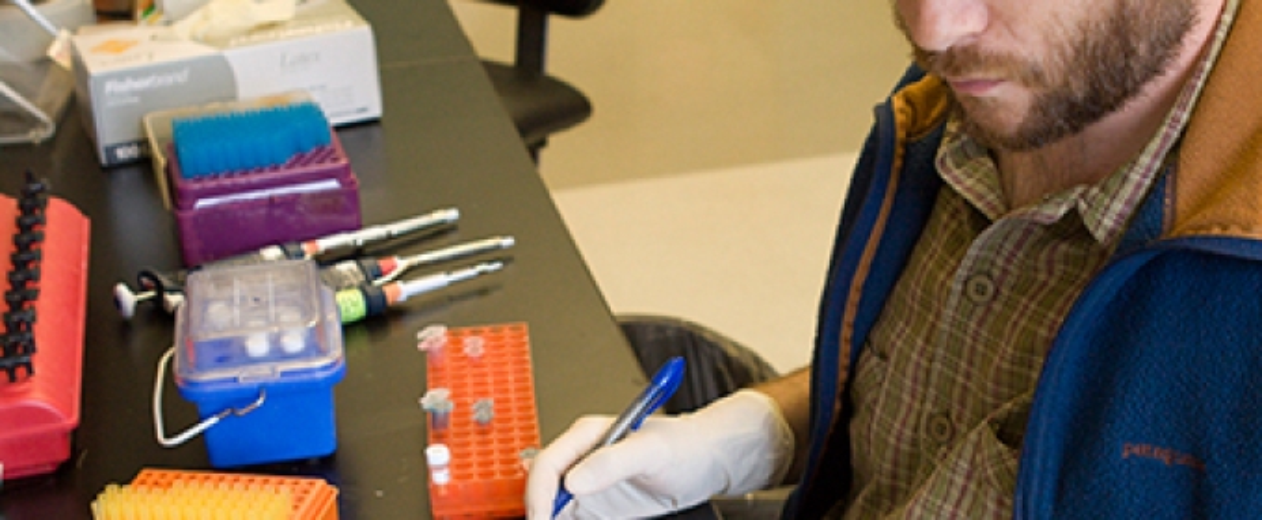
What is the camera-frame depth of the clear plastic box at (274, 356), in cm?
148.8
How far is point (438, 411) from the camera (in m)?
1.528
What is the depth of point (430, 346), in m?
1.605
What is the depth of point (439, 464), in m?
1.474
